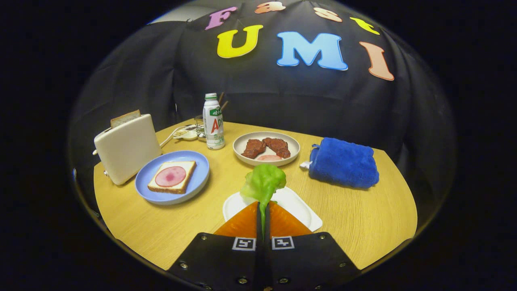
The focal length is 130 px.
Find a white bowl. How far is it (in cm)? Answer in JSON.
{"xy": [259, 134], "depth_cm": 49.9}
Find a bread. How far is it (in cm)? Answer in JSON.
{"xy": [169, 182], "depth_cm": 22.9}
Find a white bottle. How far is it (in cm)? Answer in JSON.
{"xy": [212, 115], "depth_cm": 36.6}
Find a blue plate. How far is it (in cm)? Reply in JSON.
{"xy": [178, 197], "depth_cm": 18.9}
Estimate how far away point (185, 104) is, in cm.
81.2
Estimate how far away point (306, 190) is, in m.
0.263
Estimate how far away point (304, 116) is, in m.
0.591
